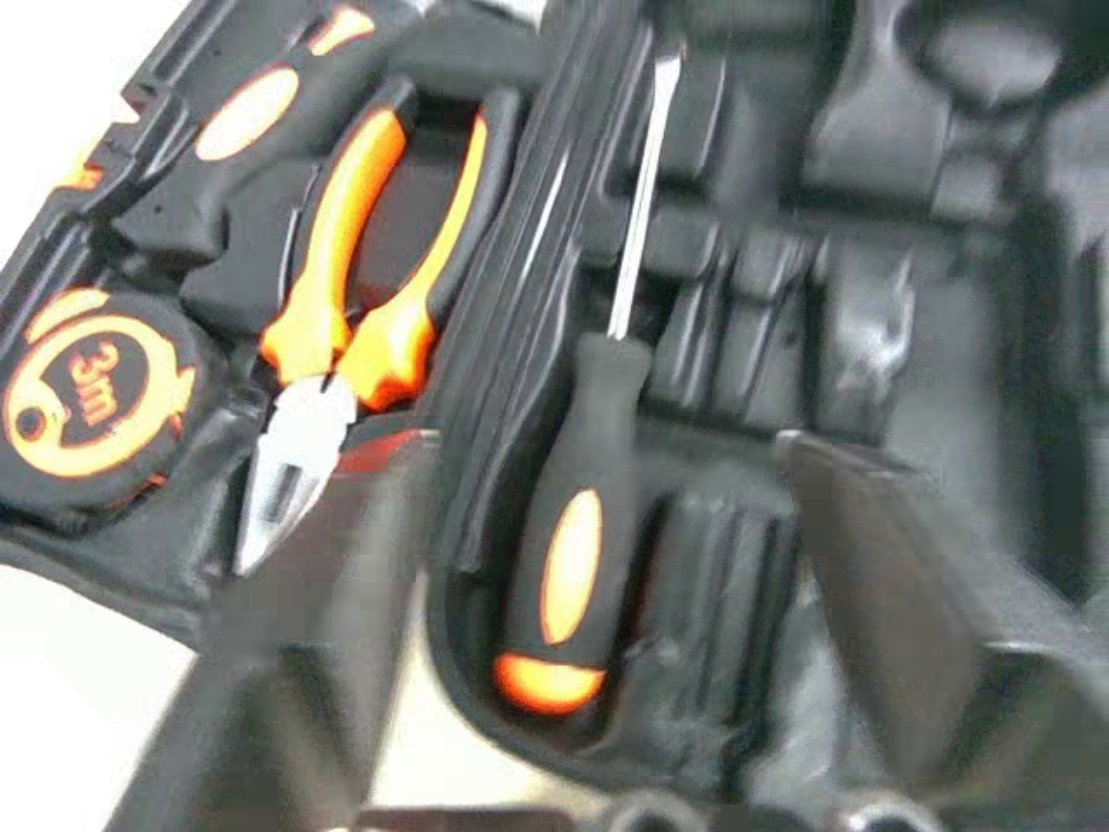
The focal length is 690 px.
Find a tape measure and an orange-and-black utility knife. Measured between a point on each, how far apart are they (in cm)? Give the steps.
Tape measure: pixel (106, 390), depth: about 16.2 cm
Orange-and-black utility knife: pixel (378, 373), depth: about 16.2 cm
Offset across the image: about 6.5 cm
Depth offset = 16.2 - 16.2 = 0.0 cm
Straight-line distance = sqrt(offset across the image^2 + depth offset^2) = sqrt(6.5^2 + 0.0^2) = 6.5 cm
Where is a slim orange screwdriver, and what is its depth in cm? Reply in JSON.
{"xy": [579, 533], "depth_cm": 13.9}
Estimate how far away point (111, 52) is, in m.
0.268
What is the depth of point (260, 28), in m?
0.220
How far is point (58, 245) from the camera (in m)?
0.189
